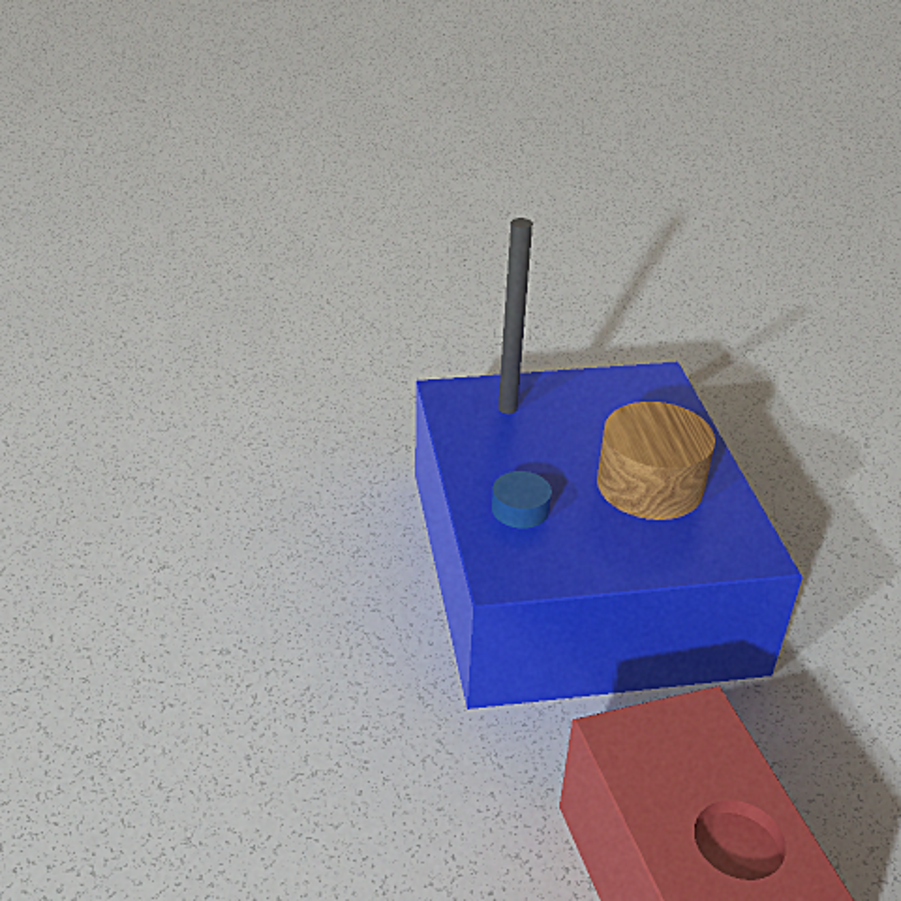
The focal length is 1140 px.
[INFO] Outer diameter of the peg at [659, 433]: 28 millimeters
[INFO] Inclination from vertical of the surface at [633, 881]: 0°
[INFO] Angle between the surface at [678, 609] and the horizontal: 90°
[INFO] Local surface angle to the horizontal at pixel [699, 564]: 0°
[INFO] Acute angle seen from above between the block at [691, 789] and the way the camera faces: 19°
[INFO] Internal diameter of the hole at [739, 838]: 17 millimeters
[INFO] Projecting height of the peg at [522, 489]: 6 millimeters
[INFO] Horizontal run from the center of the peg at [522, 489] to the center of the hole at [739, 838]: 98 millimeters
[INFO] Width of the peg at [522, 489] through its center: 15 millimeters
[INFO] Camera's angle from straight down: 52°
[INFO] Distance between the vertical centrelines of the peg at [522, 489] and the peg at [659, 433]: 36 millimeters
